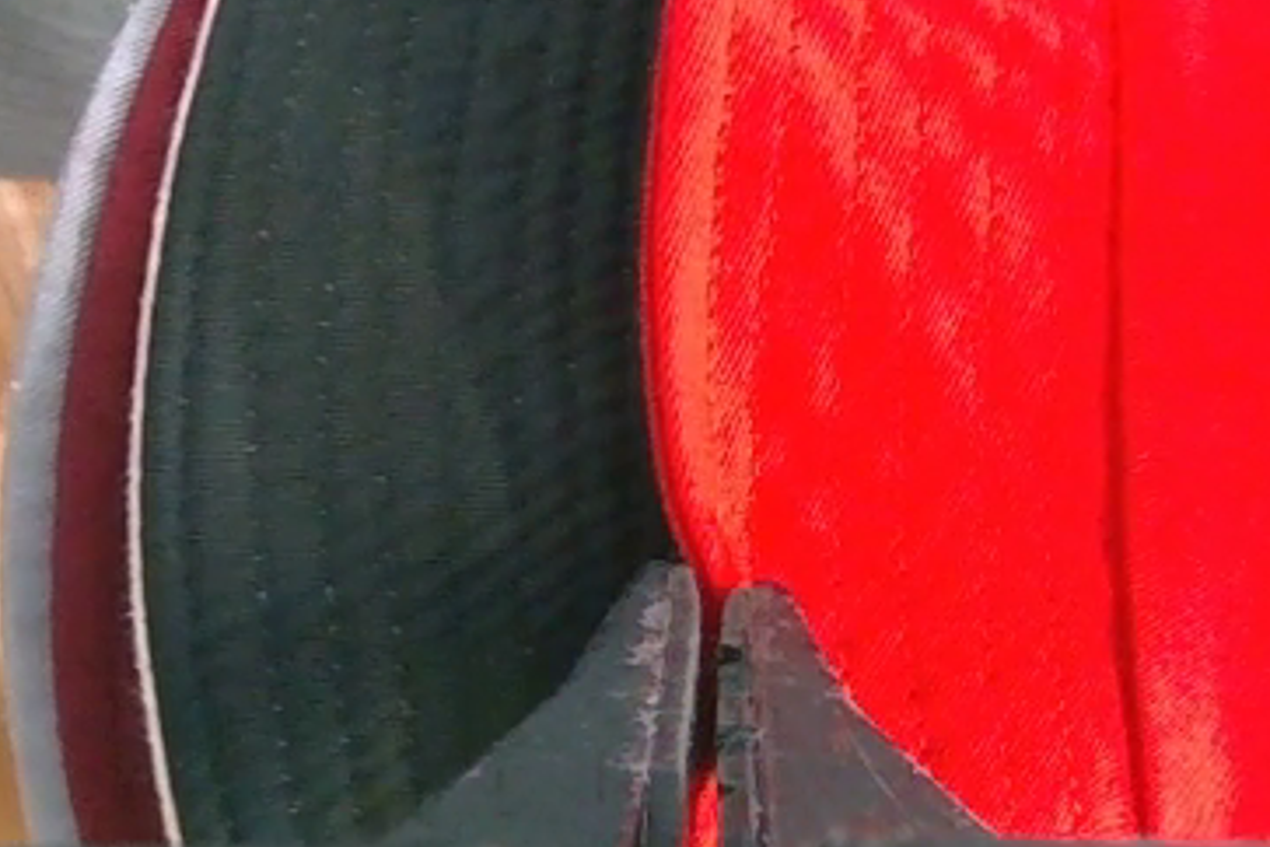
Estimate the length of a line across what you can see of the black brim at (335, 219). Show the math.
Physical size ≈ 4.5 cm
Opposite edges: (167, 211), (635, 235)
Size in pixels = sqrt((635 - 167)^2 + (235 - 211)^2) = 469 px
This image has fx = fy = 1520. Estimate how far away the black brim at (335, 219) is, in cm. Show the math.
Distance from the camera = focal length * physical size / size in pixels = 1520 * 4.5 / 469 = 14.6 cm
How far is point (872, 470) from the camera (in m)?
0.15
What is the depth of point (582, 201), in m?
0.15
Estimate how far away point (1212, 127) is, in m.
0.17
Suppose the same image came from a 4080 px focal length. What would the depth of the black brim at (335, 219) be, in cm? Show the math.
Distance from the camera = focal length * physical size / size in pixels = 4080 * 4.5 / 469 = 39.1 cm
